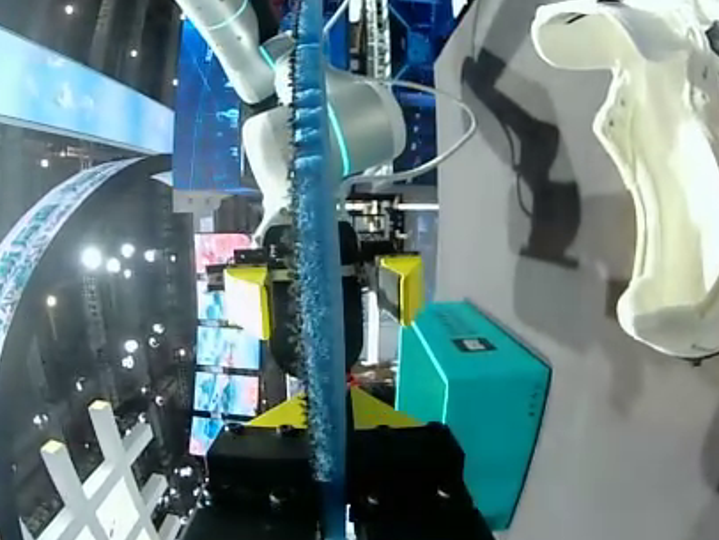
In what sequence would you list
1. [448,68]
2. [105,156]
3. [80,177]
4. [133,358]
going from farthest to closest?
1. [133,358]
2. [105,156]
3. [80,177]
4. [448,68]

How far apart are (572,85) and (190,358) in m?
7.301

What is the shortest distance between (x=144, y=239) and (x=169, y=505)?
16.927 ft

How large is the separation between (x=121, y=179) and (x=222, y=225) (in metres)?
1.984

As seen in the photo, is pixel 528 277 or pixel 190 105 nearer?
pixel 528 277

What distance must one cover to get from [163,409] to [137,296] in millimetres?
2291

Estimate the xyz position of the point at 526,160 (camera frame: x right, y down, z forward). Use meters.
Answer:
(0.238, -0.153, 0.478)

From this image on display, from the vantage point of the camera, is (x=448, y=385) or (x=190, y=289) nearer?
(x=448, y=385)

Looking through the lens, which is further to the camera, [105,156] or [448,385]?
[105,156]

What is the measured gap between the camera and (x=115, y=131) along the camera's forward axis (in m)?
4.172

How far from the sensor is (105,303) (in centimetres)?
476.0

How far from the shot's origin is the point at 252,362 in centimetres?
652.4

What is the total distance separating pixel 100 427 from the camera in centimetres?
419.1

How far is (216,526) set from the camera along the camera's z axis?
0.181ft

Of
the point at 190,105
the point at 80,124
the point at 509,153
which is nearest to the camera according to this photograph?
the point at 509,153

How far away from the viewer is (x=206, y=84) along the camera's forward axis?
214.2cm

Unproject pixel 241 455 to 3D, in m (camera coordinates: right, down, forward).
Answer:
(-0.024, 0.039, 0.068)

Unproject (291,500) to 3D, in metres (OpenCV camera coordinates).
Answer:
(-0.013, 0.047, 0.065)

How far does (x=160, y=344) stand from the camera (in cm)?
613.4

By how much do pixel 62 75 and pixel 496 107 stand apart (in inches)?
195.31

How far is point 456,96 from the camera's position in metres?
0.775

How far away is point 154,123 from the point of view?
4.974m

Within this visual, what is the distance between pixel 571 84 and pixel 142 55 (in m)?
6.544
